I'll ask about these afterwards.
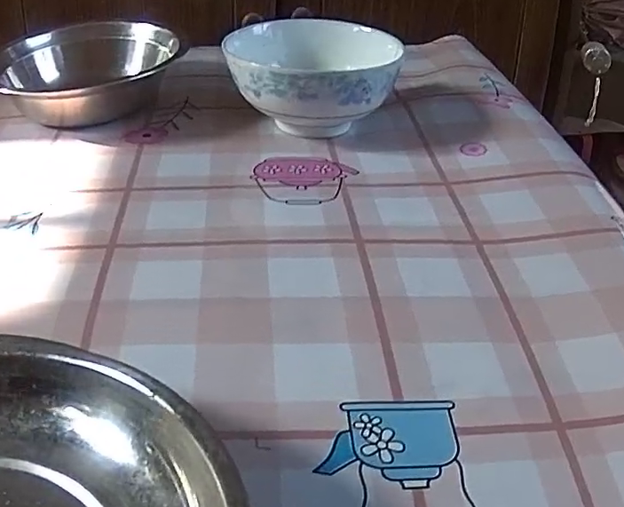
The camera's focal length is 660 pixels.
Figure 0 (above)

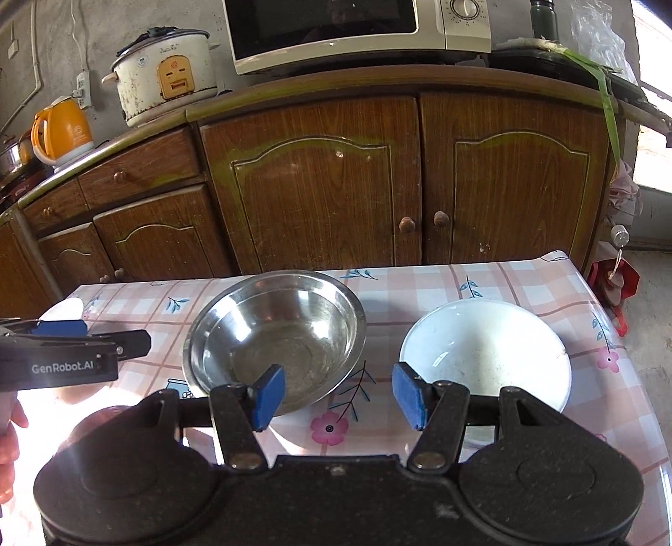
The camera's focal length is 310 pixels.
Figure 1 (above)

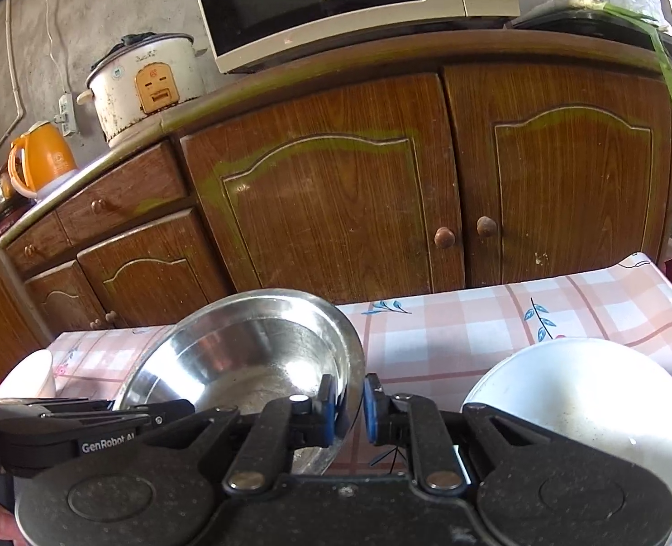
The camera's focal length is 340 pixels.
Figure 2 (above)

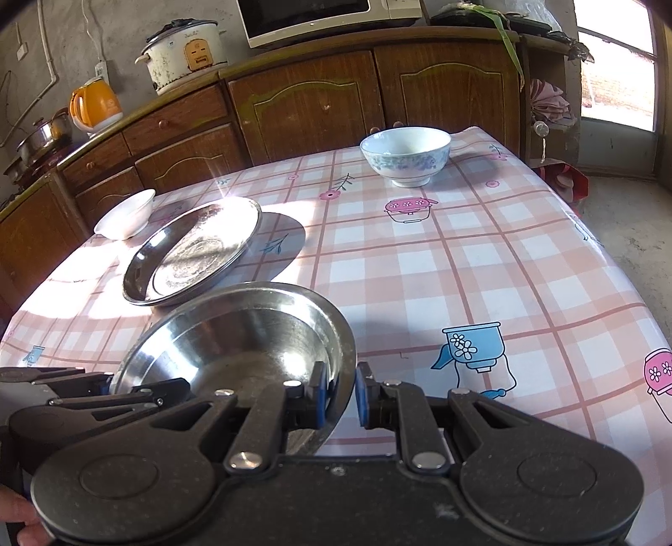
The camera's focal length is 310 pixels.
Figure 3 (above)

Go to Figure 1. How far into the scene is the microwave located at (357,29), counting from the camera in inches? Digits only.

15.3

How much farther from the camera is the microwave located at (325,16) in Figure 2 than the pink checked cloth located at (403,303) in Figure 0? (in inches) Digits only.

2.4

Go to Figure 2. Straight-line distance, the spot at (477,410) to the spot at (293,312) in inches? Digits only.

5.2

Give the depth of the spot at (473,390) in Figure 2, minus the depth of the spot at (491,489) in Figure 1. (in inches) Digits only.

4.0

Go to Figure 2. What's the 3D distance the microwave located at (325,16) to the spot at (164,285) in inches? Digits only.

21.7

